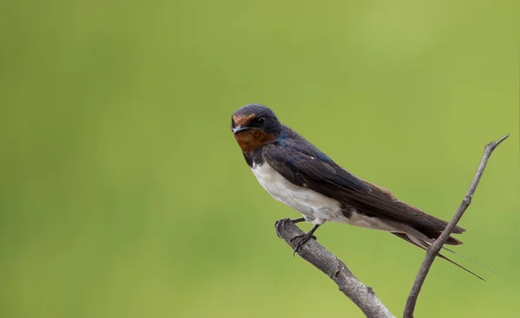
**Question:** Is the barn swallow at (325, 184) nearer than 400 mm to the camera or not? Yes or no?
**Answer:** no

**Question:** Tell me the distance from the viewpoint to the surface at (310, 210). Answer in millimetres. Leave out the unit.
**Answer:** 572

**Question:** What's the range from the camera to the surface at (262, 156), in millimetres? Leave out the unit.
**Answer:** 583

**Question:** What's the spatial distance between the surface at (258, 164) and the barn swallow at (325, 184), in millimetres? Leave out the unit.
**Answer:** 41

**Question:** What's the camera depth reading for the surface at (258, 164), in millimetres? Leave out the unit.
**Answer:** 583

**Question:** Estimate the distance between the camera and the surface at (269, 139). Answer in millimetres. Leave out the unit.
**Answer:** 585

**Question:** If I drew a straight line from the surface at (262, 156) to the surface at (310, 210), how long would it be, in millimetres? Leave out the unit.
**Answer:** 41

